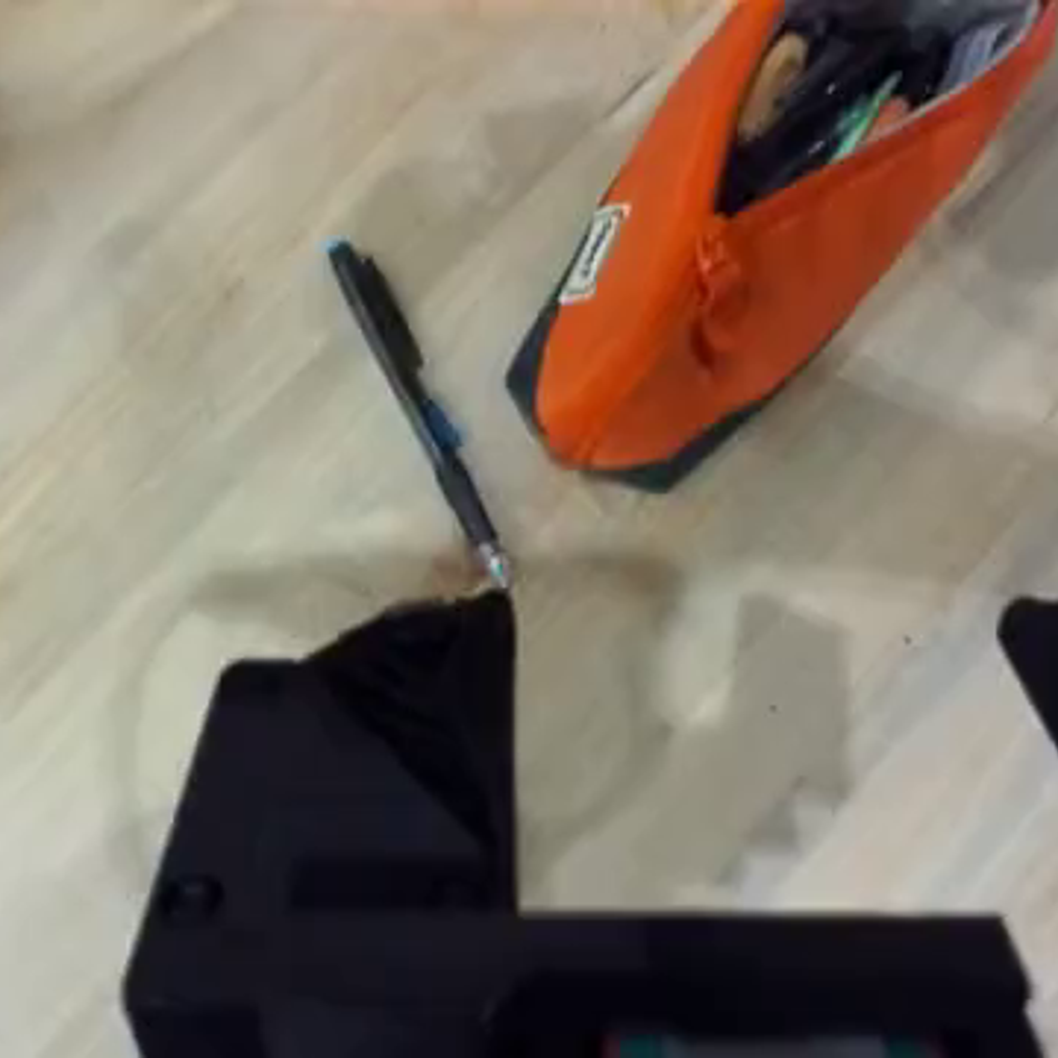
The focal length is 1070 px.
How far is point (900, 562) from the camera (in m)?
0.413
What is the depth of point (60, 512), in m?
0.394
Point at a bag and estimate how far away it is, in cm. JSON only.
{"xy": [706, 298], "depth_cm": 32.2}
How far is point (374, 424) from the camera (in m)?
0.405
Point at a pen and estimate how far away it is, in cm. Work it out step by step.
Position in the image: (360, 277)
Edges: (341, 241), (510, 578)
Apparent size = sqrt((510 - 341)**2 + (578 - 241)**2) = 377 px
True size ~ 14.2 cm
Depth = focal length * true size / apparent size = 1070 * 14.2 / 377 = 40.3 cm
